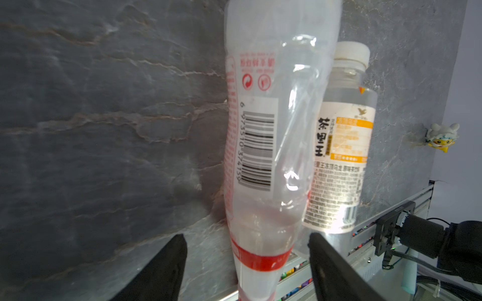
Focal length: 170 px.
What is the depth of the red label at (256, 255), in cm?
11.0
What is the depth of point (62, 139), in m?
0.080
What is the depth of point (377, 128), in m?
0.256
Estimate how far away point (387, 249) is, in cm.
34.3
